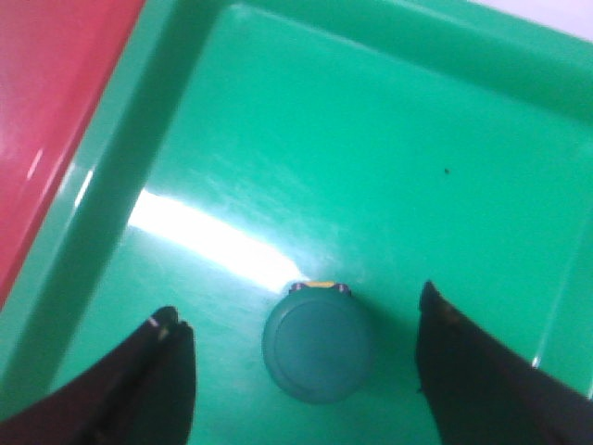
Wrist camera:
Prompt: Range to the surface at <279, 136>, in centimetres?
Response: It's 23.7 centimetres away.

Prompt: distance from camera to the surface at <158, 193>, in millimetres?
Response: Looks like 234 millimetres.

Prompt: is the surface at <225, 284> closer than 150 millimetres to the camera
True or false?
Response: false

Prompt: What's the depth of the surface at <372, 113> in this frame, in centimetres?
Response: The camera is 23.6 centimetres from the surface at <372, 113>.

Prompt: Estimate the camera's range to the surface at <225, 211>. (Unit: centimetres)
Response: Estimated at 23.3 centimetres.

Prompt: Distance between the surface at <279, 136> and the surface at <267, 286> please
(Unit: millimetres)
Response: Around 77 millimetres.

